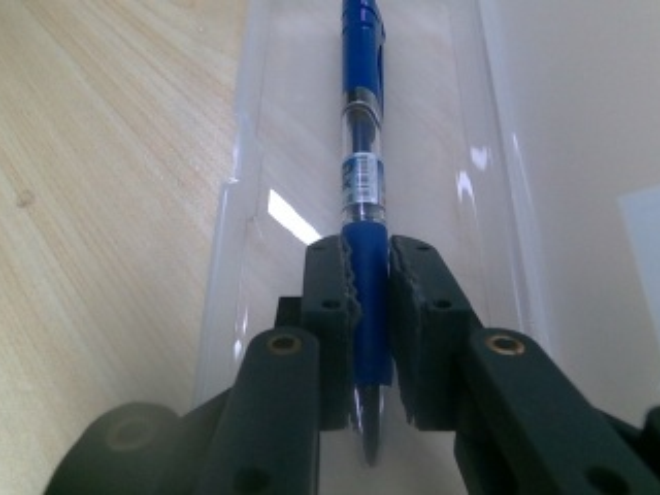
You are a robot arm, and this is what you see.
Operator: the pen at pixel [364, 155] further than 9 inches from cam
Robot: No.
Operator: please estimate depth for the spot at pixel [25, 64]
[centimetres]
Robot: 16.2 centimetres.
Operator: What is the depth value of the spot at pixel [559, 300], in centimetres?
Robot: 11.9 centimetres.
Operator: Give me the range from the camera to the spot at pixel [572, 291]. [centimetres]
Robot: 12.0 centimetres.
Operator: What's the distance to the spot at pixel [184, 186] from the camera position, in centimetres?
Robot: 13.8 centimetres.
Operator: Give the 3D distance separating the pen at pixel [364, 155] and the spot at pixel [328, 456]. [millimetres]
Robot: 65 millimetres.
